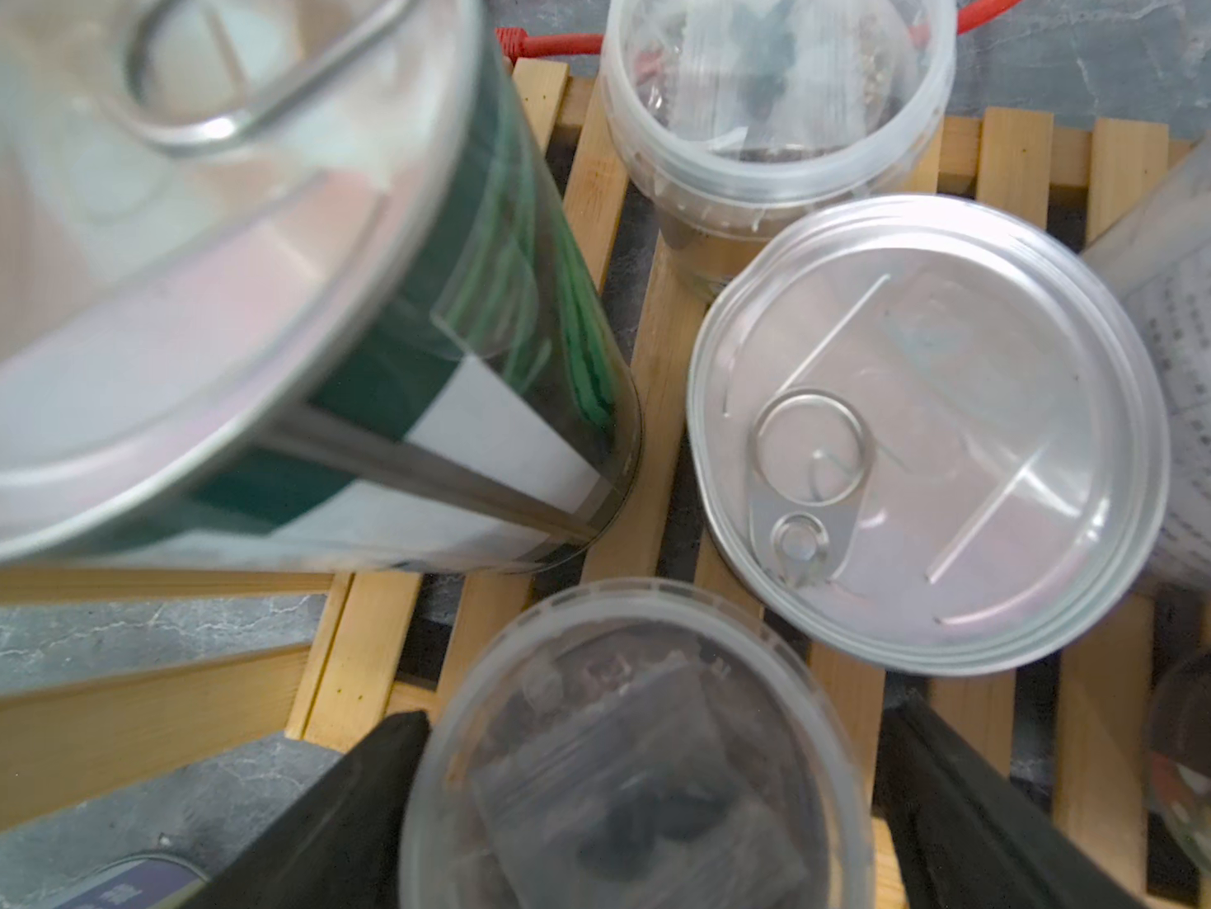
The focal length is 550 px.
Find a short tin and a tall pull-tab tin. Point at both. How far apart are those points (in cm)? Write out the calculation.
Short tin: pixel (928, 429), depth ≈ 9.7 cm
Tall pull-tab tin: pixel (133, 257), depth ≈ 4.8 cm
Difference in the image plane ≈ 9.4 cm
Depth difference = 9.7 - 4.8 = 4.9 cm
Straight-line distance = sqrt(difference in the image plane^2 + depth difference^2) = sqrt(9.4^2 + 4.9^2) = 10.6 cm
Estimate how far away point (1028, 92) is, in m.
0.195
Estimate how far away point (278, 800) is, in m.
0.170
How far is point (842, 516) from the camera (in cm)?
9.5
